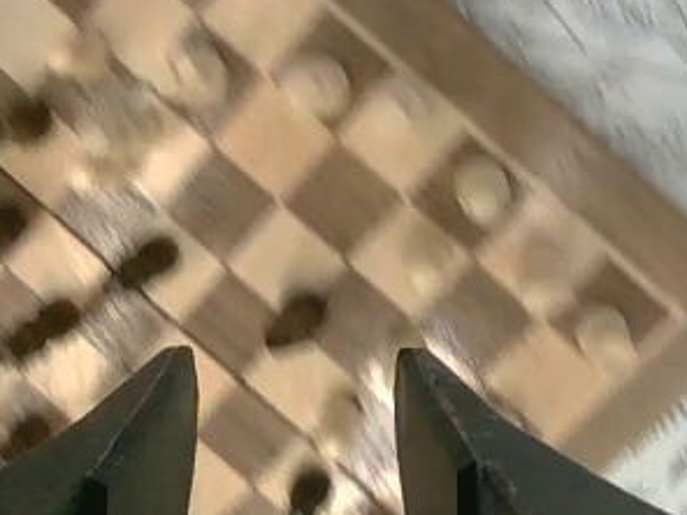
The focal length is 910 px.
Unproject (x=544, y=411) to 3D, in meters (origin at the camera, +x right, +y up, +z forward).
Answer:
(0.068, -0.053, 0.315)

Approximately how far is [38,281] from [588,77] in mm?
208

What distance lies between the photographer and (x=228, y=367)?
327mm

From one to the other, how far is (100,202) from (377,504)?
0.482ft

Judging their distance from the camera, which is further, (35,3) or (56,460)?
(35,3)

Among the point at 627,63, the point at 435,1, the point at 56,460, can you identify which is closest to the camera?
the point at 56,460

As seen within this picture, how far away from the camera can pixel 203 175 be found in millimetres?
313

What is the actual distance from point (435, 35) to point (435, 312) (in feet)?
0.301

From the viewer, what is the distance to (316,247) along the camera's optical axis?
0.313 meters

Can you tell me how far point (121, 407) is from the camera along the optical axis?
0.372ft

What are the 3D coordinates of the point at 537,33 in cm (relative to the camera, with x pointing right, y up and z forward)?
(6.6, 7.7, 31.4)

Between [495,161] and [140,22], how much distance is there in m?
0.128

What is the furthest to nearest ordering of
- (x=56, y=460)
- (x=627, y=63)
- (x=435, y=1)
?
(x=627, y=63), (x=435, y=1), (x=56, y=460)

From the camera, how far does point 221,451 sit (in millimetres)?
333

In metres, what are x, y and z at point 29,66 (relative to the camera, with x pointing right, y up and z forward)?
(-0.110, 0.067, 0.312)

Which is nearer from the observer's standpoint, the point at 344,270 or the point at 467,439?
the point at 467,439

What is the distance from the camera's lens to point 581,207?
0.300 metres

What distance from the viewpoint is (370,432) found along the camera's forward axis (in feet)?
1.064

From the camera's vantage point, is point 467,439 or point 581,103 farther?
point 581,103

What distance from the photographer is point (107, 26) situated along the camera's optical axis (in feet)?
1.004

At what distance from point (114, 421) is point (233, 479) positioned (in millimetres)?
235

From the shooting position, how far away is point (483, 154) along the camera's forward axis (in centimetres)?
30.0

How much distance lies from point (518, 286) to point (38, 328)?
0.173 metres
